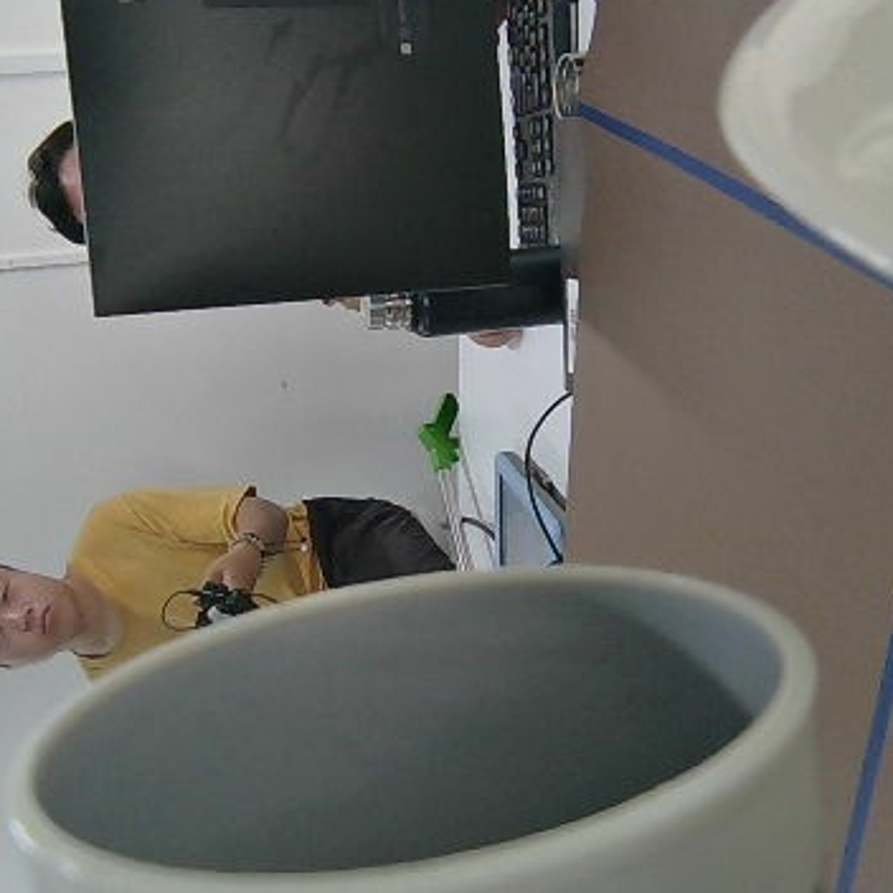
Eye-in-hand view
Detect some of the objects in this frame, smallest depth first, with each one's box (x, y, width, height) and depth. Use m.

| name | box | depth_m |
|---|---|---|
| black bottle | [368, 246, 198, 91] | 1.023 |
| green plastic object | [419, 393, 40, 79] | 1.674 |

